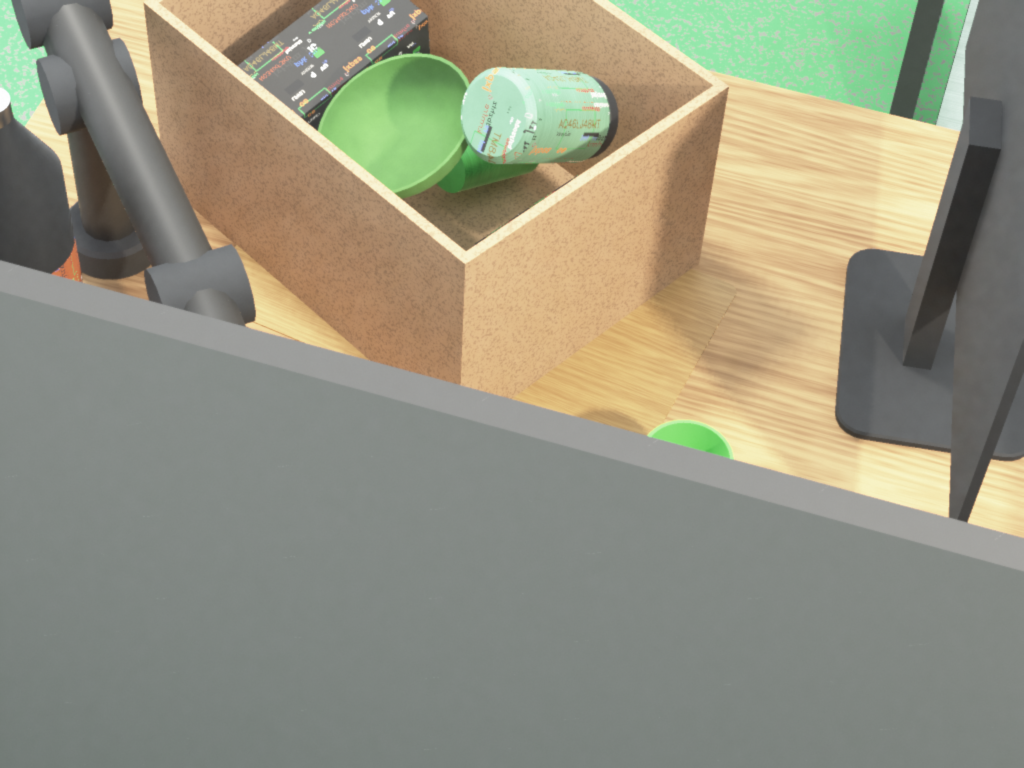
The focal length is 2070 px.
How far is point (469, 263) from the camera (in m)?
1.585
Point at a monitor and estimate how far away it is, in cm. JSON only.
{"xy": [966, 257], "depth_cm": 169.6}
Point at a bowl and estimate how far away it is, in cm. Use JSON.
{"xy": [401, 121], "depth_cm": 178.1}
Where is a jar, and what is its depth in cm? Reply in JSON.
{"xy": [538, 116], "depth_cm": 164.7}
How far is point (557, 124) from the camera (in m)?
1.669
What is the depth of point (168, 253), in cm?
163.0
